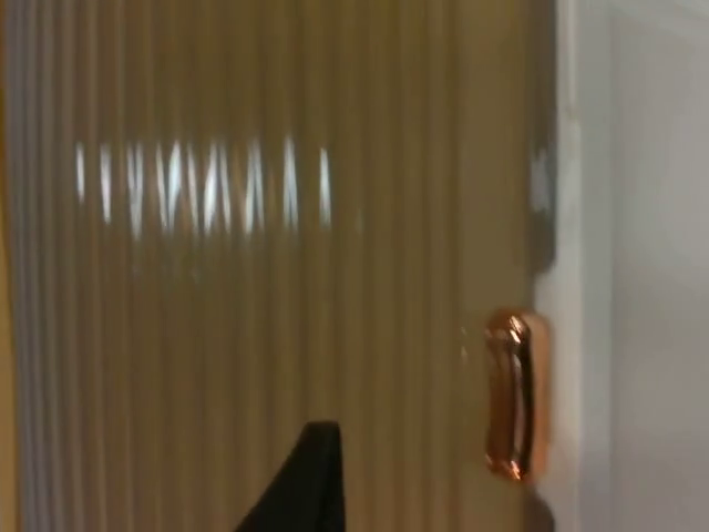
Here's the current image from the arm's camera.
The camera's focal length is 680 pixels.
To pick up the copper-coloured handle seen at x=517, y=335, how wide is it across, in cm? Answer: 1.5 cm
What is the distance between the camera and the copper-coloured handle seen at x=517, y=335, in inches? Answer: 7.3 in
